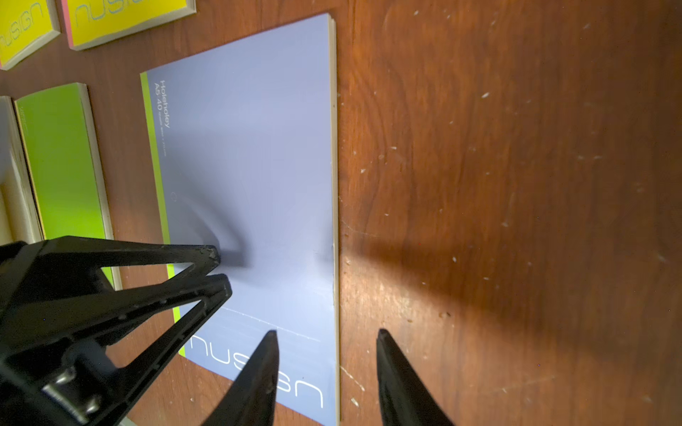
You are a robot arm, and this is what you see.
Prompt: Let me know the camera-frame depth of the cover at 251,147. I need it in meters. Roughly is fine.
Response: 0.14 m.

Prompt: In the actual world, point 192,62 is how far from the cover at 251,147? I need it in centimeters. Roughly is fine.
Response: 6 cm.

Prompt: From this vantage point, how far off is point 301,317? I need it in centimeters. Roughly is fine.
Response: 15 cm.

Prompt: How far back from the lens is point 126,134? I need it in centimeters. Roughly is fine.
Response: 19 cm.

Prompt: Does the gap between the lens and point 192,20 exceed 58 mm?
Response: Yes.

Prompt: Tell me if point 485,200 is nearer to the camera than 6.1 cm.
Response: No.

